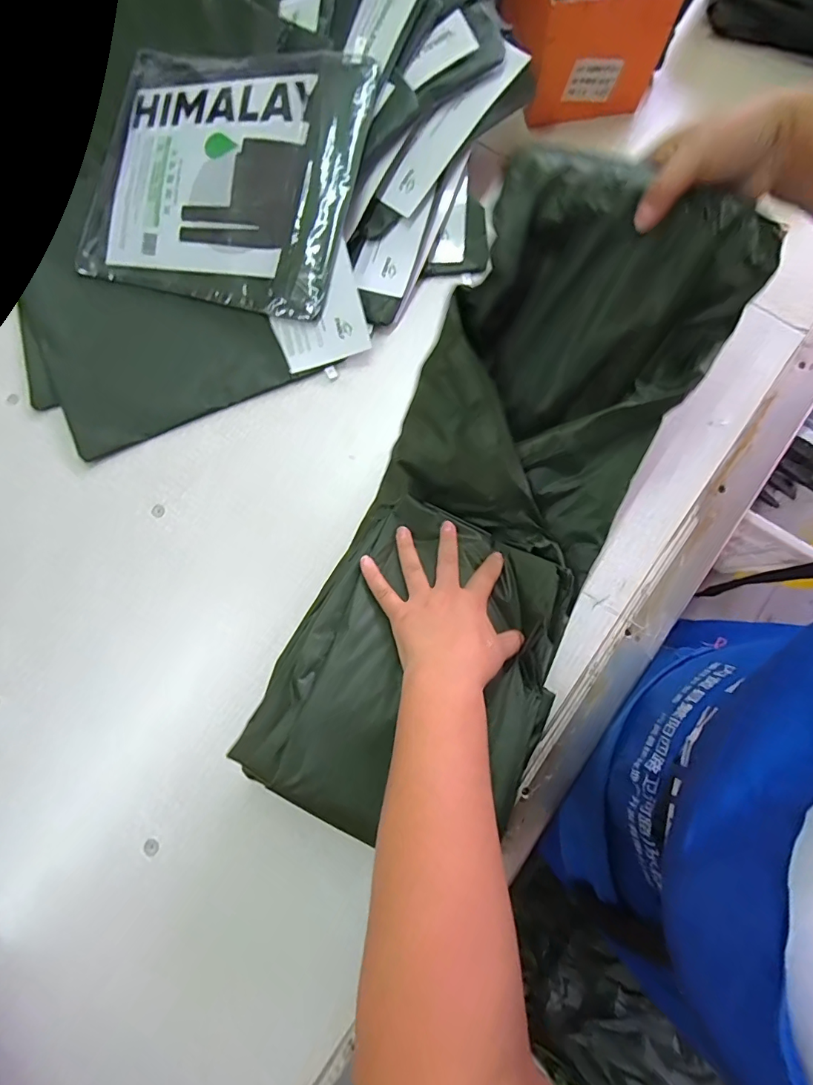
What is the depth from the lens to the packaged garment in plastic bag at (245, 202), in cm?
50.8
